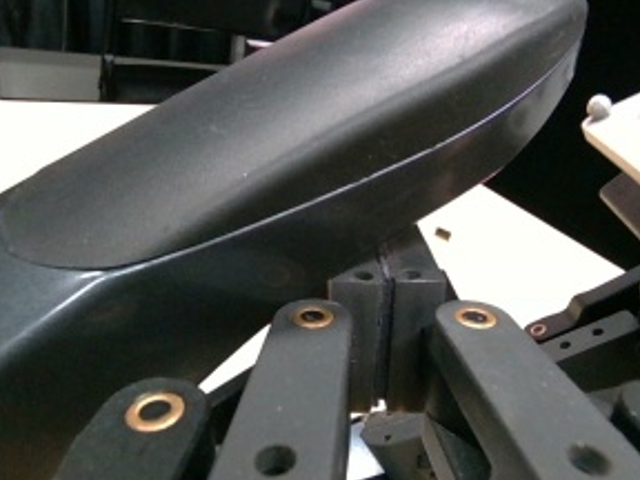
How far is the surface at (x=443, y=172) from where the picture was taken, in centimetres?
8.9 centimetres.
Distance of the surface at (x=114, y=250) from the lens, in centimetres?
7.5 centimetres.
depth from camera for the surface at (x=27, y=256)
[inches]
3.1 inches.
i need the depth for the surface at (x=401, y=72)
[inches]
3.4 inches.
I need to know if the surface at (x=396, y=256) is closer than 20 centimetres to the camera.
Yep.
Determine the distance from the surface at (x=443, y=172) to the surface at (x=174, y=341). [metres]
0.056 metres.
